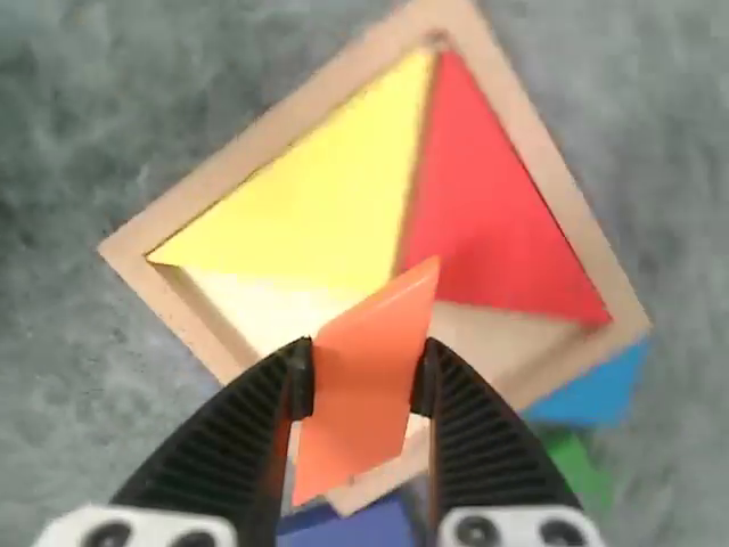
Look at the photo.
- Report the depth value at the yellow triangle at (306, 204).
- 0.144 m
- Quick one: depth of the red triangle at (478, 227)?
- 0.148 m
- Given the surface at (146, 75) and the surface at (263, 318), return the one farther from the camera.
- the surface at (263, 318)
- From this vantage point, how far off is the surface at (603, 354)?
- 0.166 m
